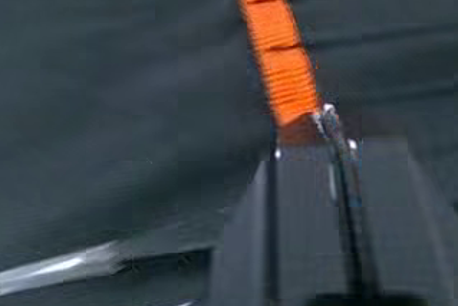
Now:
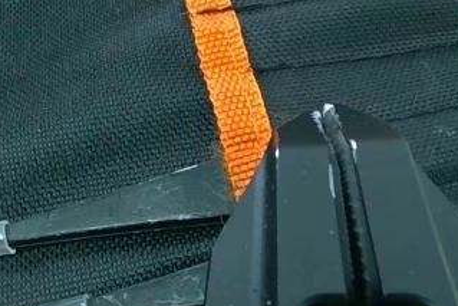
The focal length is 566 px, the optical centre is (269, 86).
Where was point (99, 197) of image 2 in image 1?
[187, 219]
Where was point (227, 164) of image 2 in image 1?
hidden
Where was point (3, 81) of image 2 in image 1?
[89, 109]
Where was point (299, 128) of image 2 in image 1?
on the gripper
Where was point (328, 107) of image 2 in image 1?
on the gripper
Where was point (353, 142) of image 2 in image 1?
on the gripper
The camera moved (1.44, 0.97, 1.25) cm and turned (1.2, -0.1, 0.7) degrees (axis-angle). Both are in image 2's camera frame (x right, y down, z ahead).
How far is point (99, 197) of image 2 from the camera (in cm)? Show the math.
Match in image 1: (187, 219)
Lens distortion: small
Corrected for the turn = (187, 219) rotated by (-1.2, 0.1, -0.7) degrees = (189, 233)
Disparity in x = 189 − 99 = 90 px
Pixels from centre = 189 − 269 = -80 px
Depth = (focal length × move right − pixels from centre × move ahead) ÷ disparity = (566 × 1.44 − (-80) × 1.25) ÷ 90 = (815.04 − (-100)) ÷ 90 = 915.04 ÷ 90 = 10.2 cm
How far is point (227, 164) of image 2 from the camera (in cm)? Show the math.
Match in image 1: hidden, so can't triangulate
Estimated depth ≈ 10.6 cm
